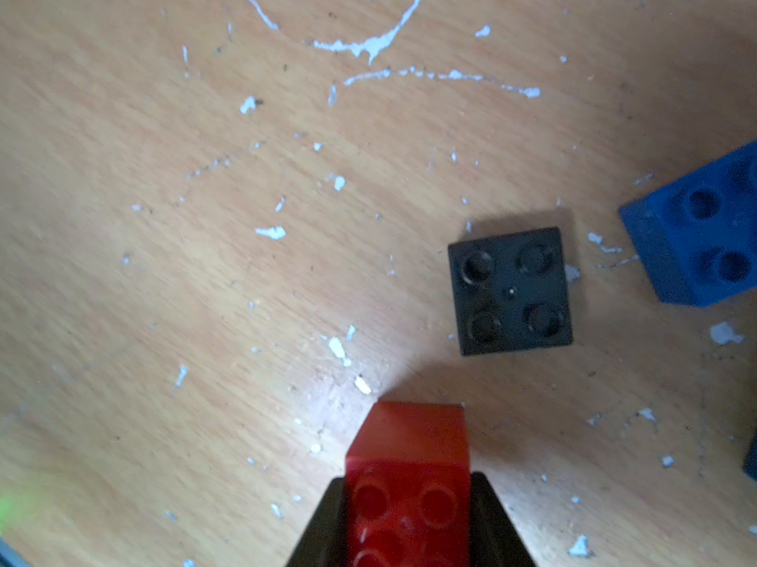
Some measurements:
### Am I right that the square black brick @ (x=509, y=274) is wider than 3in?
no

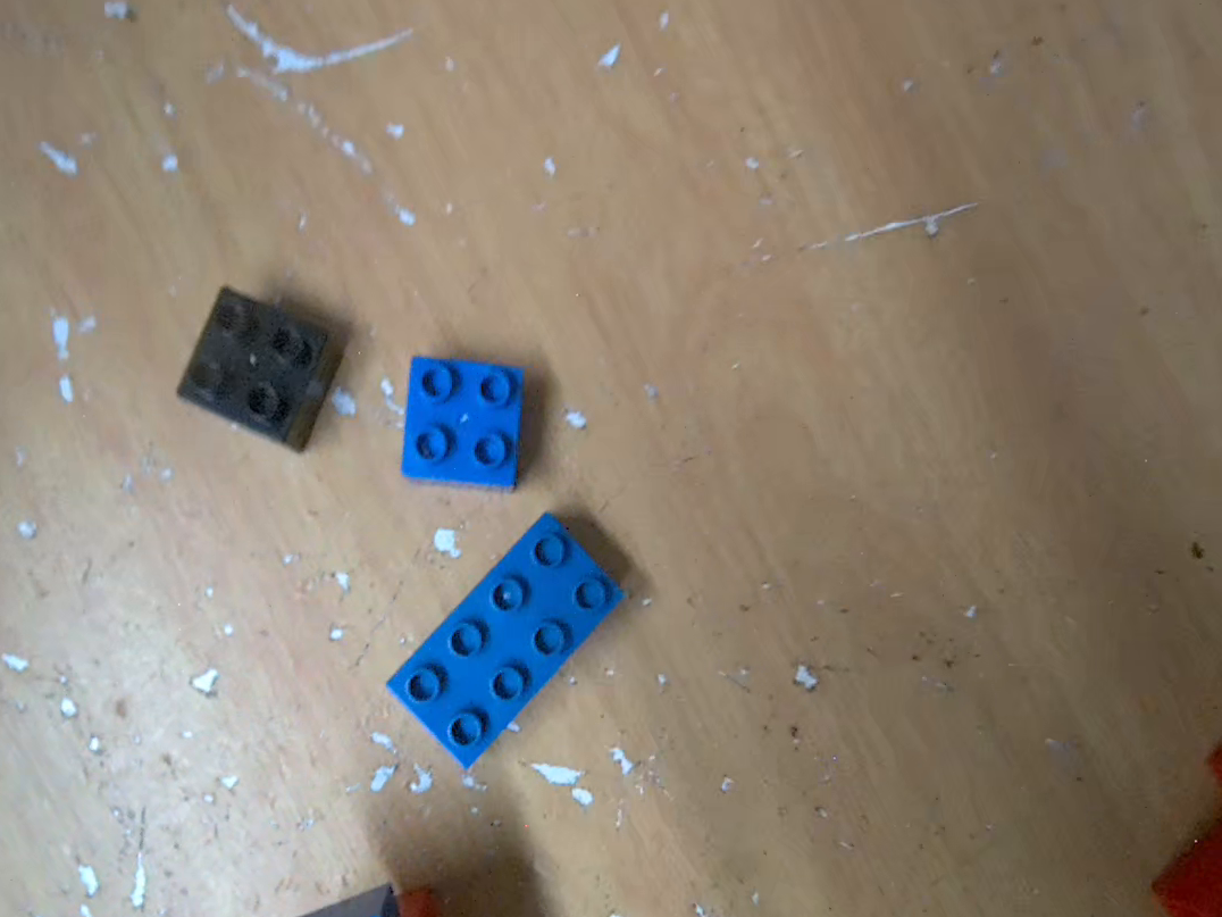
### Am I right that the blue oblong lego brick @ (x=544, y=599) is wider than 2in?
no

